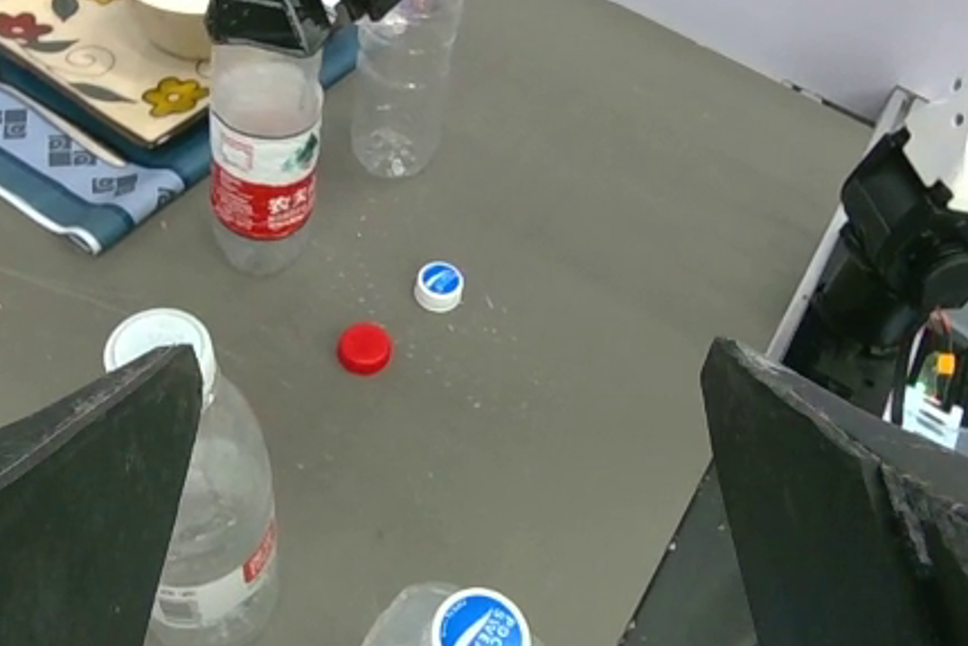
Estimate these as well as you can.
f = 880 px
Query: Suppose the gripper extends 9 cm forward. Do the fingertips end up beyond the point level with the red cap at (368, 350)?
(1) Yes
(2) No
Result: (2) No
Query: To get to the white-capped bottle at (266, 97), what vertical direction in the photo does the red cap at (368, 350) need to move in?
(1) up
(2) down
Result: (1) up
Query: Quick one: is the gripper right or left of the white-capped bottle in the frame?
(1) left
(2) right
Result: (2) right
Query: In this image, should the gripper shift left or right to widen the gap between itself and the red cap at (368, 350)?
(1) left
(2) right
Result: (2) right
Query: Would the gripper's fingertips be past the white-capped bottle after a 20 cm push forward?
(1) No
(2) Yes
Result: (1) No
